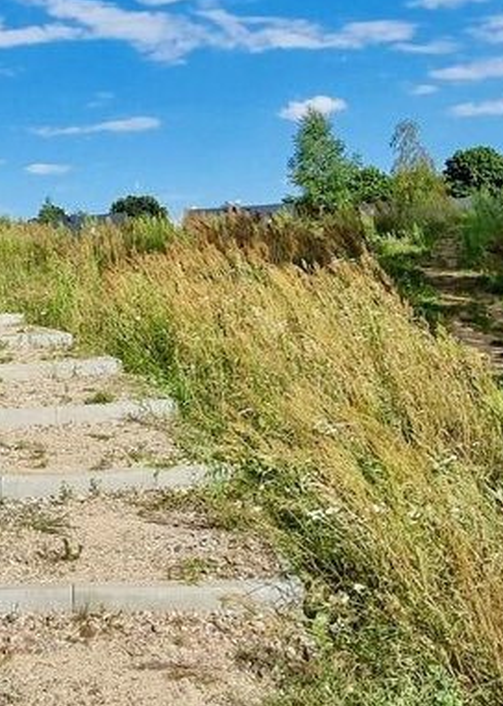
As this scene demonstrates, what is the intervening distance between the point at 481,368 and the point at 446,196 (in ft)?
37.1

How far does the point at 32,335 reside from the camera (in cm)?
750

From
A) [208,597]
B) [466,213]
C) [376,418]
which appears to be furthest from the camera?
[466,213]

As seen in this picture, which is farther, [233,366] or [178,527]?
[233,366]

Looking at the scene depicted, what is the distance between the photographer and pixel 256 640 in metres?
3.24

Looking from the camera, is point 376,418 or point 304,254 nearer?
point 376,418

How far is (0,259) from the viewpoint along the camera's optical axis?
10971mm

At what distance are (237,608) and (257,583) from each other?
0.15 meters

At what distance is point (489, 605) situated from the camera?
3053 millimetres

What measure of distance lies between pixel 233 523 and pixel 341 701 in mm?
1284

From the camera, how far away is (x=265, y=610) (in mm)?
3415

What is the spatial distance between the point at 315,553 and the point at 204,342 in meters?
2.53

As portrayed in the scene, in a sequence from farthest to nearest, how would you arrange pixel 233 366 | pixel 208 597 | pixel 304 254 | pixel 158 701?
1. pixel 304 254
2. pixel 233 366
3. pixel 208 597
4. pixel 158 701

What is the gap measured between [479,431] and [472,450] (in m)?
0.13

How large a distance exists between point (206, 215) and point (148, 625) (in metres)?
8.30

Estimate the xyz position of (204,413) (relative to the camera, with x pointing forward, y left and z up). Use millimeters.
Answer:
(5364, 337, -354)

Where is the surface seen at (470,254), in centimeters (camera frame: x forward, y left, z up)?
(1047, -282, 138)

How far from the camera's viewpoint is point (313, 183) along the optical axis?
2031 cm

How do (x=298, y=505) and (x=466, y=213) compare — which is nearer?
(x=298, y=505)

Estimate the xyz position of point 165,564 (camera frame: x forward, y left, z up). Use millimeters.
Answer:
(3645, 398, -879)

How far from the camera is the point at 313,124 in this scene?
20.5 m

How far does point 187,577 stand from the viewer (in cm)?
354

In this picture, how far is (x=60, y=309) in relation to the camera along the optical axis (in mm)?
8190
